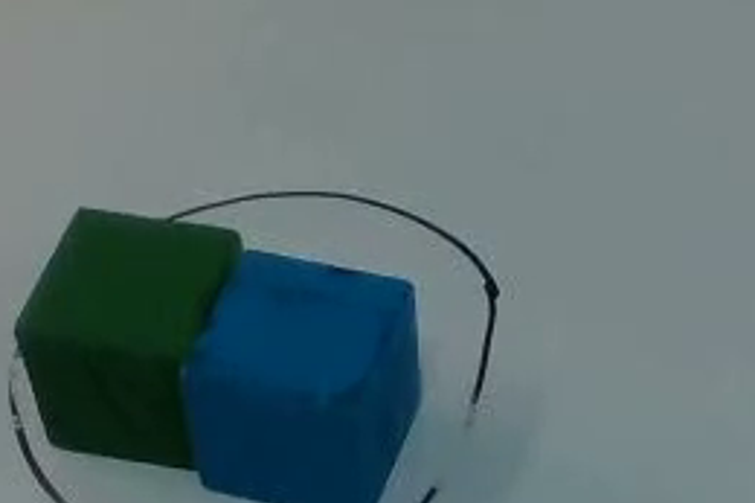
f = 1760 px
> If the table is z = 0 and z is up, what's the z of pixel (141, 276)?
5.4 cm
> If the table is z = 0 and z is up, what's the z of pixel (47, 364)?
4.5 cm
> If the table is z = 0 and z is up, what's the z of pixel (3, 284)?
0.0 cm
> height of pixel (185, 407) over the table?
3.7 cm
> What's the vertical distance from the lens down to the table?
38.1 cm
